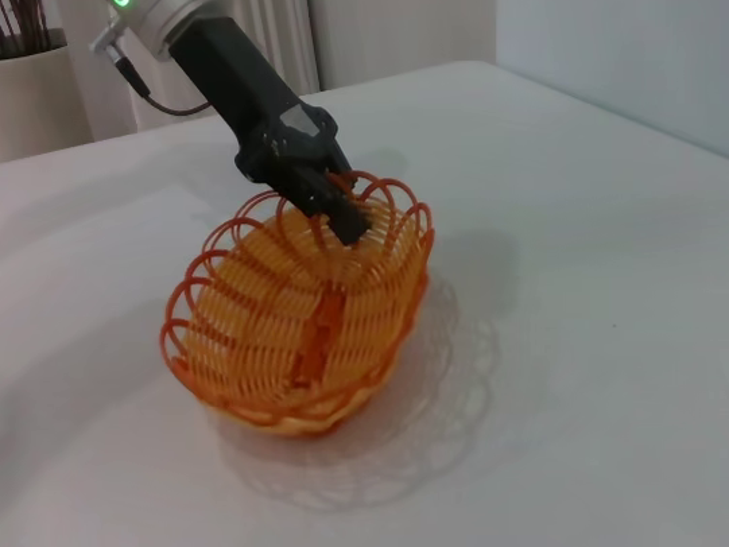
Seen from the camera, the basket @ [301, 324] lies at a depth of 438 millimetres.
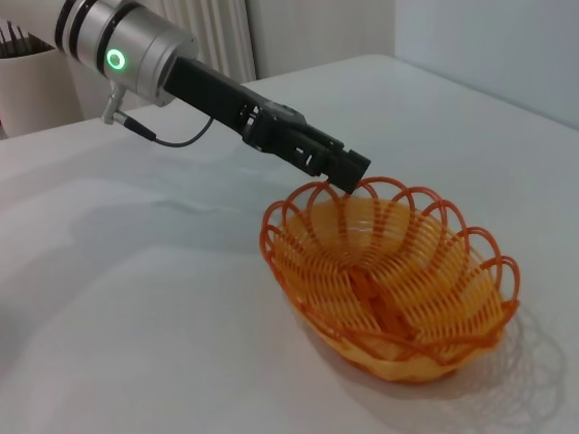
Seen from the camera, the basket @ [387, 280] lies at a depth of 408 millimetres.
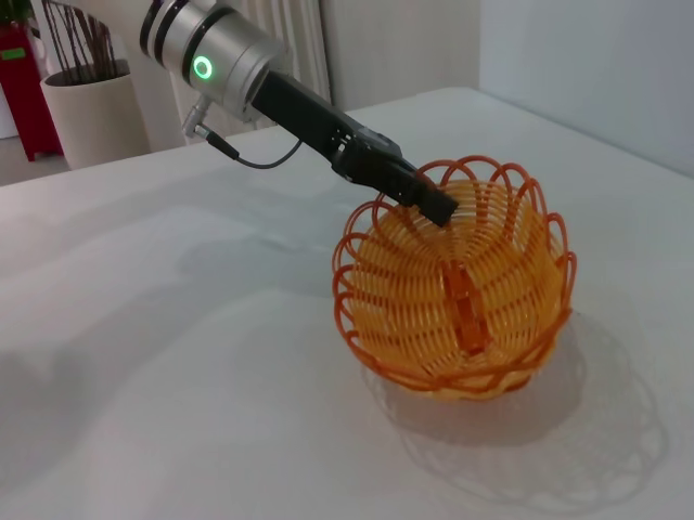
Seen from the camera, the potted plant @ [92, 103] lies at a depth of 1941 millimetres.
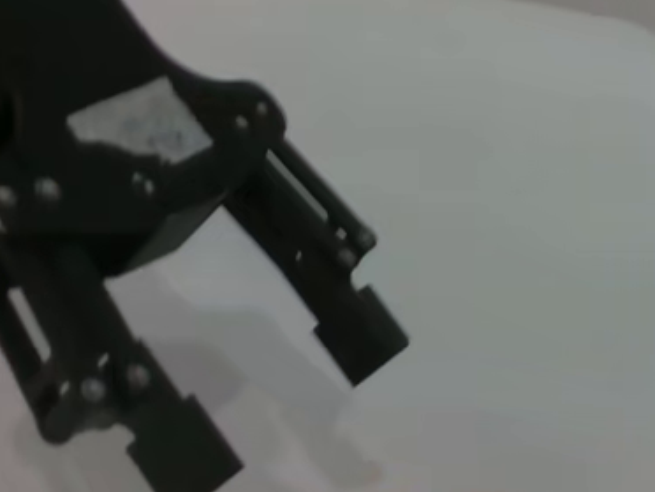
Seen from the camera, pixel [426, 73] lies at a depth of 553 millimetres.
